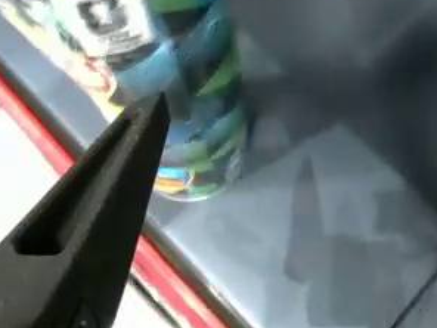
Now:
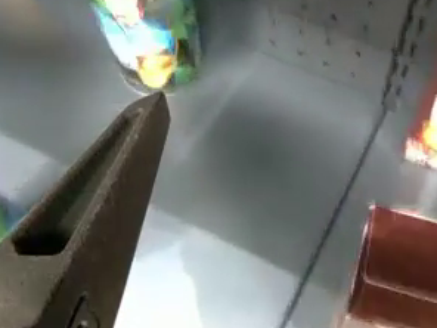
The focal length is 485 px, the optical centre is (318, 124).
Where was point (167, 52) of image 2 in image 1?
out of view
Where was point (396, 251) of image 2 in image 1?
out of view
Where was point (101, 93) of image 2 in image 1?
out of view
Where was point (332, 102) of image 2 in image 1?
out of view
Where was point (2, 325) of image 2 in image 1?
on the gripper
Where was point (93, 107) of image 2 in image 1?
out of view
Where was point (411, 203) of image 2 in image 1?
out of view
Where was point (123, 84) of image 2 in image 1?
out of view
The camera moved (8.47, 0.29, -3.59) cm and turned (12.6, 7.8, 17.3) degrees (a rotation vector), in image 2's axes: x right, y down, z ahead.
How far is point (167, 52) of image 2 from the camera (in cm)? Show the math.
Match in image 1: out of view, so can't triangulate
Depth ≈ 35.4 cm
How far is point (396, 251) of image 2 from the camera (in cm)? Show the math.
Match in image 1: out of view, so can't triangulate
Depth ≈ 17.3 cm
